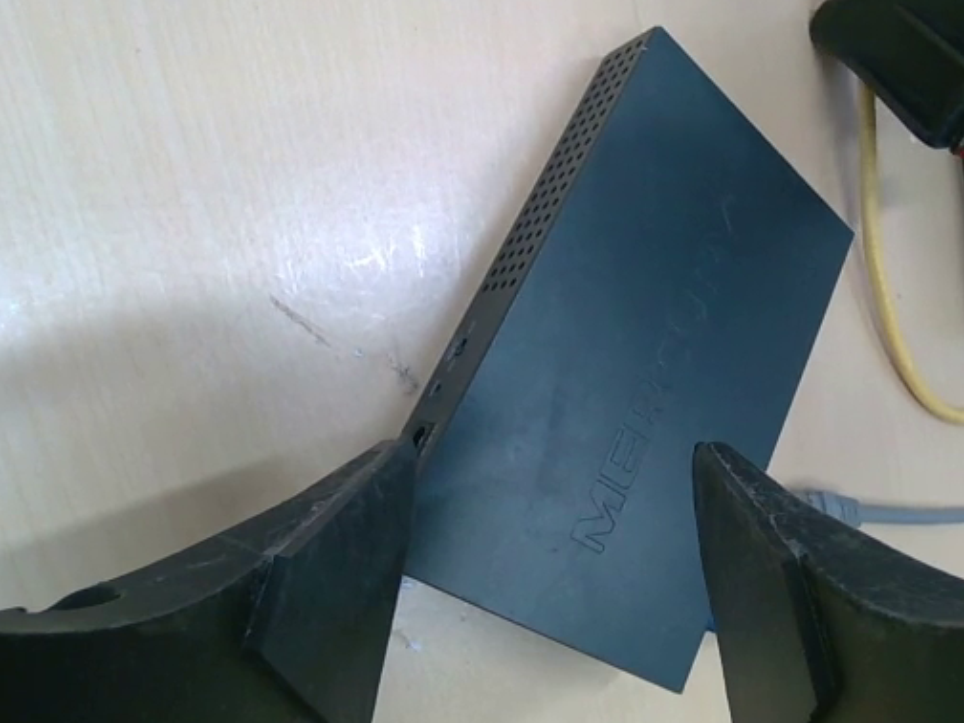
Which way should the gripper drift, left or right, to bump into the switch?
1. right
2. left
1
To drop the switch out of the shot soonest, which way should the camera pan, left or right?
1. left
2. right
1
